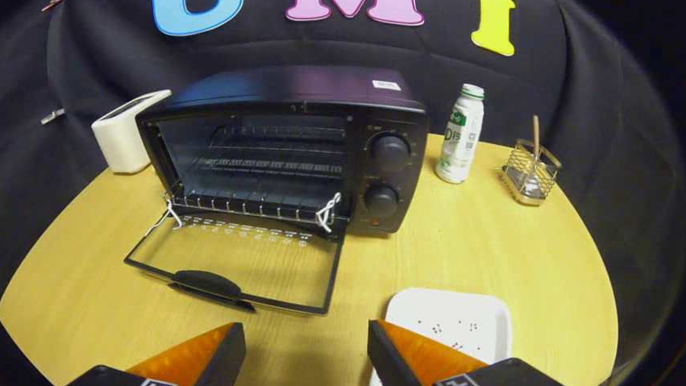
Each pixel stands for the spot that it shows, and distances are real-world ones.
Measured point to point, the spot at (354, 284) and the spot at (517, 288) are 22.3 cm apart.
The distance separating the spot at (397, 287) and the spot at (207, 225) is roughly 27.5 cm.
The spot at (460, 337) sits 22.4 cm from the camera.
